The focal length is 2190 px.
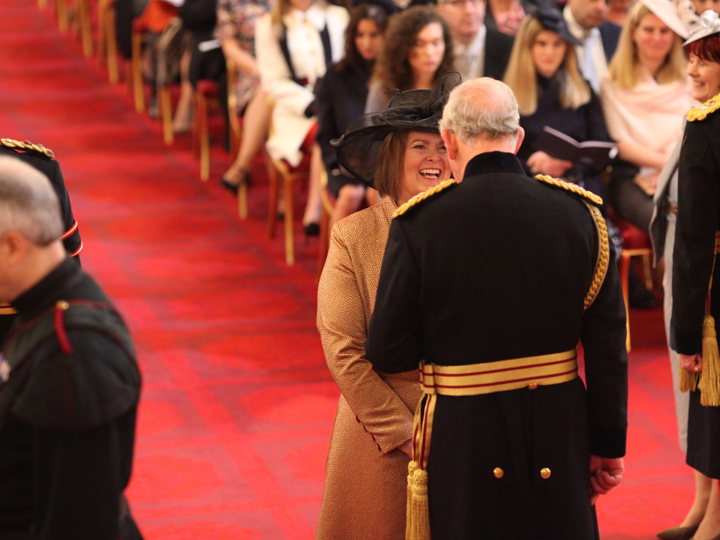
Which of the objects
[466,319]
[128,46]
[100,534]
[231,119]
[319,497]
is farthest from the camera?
[128,46]

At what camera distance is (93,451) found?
11.8 ft

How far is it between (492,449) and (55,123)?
12.9 m

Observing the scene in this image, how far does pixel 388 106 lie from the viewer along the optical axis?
557 cm

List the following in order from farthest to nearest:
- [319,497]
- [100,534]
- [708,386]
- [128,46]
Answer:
[128,46] → [319,497] → [708,386] → [100,534]

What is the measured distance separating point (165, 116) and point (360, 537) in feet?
37.4

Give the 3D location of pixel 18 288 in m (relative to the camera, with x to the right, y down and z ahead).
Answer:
(-0.57, 0.03, 3.67)

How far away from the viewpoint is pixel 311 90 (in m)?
12.4

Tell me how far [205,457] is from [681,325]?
2743 mm

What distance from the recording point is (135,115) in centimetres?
1783

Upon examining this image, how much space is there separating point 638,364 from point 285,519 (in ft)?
9.98

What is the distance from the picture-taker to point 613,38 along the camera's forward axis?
11.5m

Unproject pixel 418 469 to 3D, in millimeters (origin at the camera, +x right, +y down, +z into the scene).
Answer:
(126, 428, 4710)

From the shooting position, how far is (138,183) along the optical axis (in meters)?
14.9

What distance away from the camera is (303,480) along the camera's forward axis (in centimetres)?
793

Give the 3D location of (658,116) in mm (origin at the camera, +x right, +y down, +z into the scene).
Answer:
(1405, -721, 10297)

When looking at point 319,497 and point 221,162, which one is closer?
point 319,497

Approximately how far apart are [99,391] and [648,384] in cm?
620

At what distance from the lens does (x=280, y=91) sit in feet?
40.4

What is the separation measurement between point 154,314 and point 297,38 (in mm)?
2151

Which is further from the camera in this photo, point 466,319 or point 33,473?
point 466,319

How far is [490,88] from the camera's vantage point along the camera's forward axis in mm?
4411

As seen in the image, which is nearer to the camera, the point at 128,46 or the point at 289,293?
the point at 289,293
